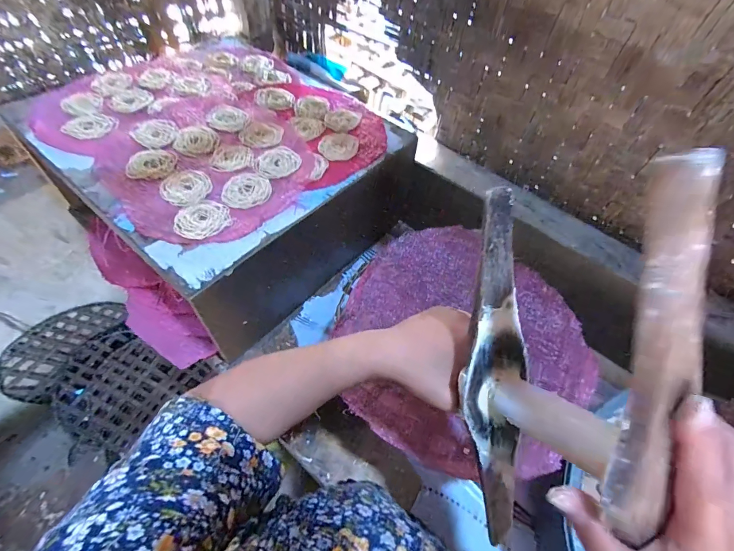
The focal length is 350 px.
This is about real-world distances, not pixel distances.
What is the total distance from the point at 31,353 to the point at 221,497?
1.223 m

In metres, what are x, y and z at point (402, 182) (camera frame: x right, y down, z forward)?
(0.075, -0.197, 0.748)

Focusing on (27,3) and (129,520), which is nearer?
(129,520)

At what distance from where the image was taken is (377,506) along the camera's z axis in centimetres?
31.9

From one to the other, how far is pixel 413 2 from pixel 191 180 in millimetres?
628

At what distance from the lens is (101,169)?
1.914ft

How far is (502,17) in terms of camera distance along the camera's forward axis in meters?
0.670

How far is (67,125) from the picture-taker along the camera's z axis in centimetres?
62.3

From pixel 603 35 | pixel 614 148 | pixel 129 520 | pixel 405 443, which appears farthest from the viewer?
pixel 614 148

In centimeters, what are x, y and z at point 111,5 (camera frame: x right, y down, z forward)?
(-61.5, -65.0, 85.4)

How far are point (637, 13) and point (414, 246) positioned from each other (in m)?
0.483

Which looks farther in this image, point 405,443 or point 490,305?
point 405,443

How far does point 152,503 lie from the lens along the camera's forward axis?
210mm

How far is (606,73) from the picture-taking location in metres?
0.608

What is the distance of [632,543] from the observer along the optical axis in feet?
0.600

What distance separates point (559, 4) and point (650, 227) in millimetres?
660

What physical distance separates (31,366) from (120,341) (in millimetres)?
228

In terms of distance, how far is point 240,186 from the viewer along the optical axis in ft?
1.901

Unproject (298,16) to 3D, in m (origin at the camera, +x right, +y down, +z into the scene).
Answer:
(-0.197, -0.747, 1.020)

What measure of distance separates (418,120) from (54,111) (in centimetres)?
80.9

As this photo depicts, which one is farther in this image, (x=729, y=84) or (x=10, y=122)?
(x=10, y=122)

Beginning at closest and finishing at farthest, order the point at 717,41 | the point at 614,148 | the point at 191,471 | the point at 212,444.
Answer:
the point at 191,471
the point at 212,444
the point at 717,41
the point at 614,148

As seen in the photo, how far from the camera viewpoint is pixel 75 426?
1182mm
